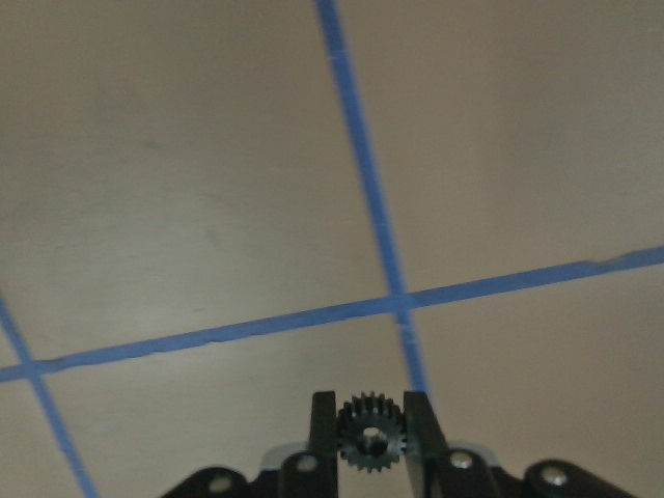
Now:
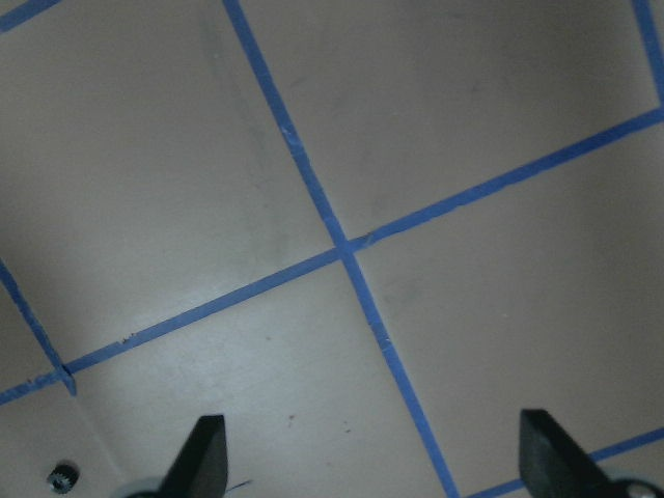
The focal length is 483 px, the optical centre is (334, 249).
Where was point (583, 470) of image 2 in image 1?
on the gripper
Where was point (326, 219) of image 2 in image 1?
[10, 333]
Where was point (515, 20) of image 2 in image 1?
[231, 167]
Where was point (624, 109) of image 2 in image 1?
[349, 291]
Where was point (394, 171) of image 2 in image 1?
[87, 301]
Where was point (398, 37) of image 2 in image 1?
[95, 158]
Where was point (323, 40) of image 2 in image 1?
[7, 142]
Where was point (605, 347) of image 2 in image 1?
out of view
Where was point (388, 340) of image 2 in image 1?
[78, 468]
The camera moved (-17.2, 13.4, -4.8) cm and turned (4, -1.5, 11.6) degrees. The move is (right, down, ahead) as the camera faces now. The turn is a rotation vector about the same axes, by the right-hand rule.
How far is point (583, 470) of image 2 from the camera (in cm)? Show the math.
In image 1: it moves with the camera, so can't triangulate
Depth: about 11.1 cm
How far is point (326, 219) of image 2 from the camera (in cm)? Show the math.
In image 1: (10, 333)
Lens distortion: small
With the camera's turn undone = (10, 333) rotated by (-4, 1.5, -11.6) degrees = (49, 429)
Disparity in x = 49 - 326 = -277 px
Pixels from centre = 49 - 334 = -285 px
Depth = (focal length * move right - pixels from centre * move ahead) / disparity = (483 * (-17.2) - (-285) * (-4.8)) / (-277) = (-8307.6 - 1368) / (-277) = -9675.6 / (-277) = 34.9 cm
